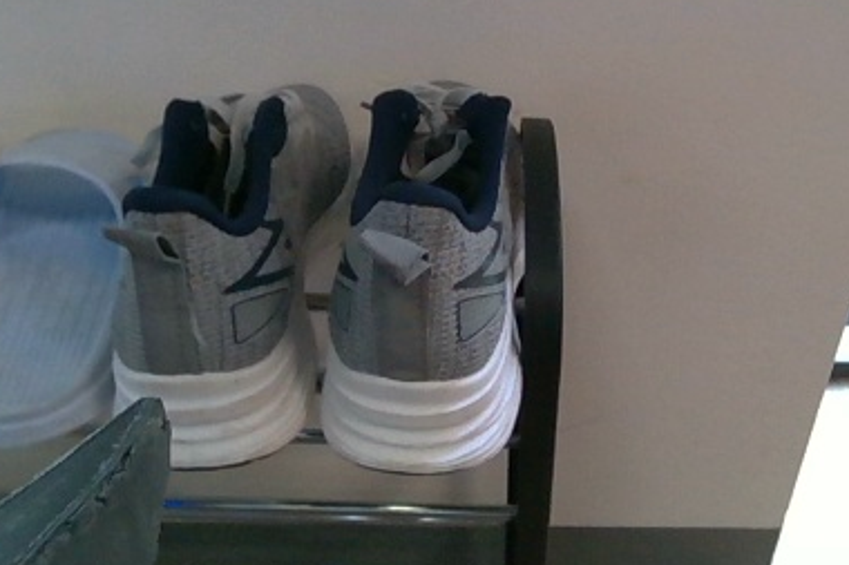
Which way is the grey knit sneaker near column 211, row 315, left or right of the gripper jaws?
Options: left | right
left
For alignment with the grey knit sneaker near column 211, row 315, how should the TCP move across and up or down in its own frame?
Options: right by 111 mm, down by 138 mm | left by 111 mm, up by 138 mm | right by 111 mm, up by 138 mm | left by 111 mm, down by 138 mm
left by 111 mm, down by 138 mm
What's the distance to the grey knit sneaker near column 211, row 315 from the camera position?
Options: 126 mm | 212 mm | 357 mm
357 mm
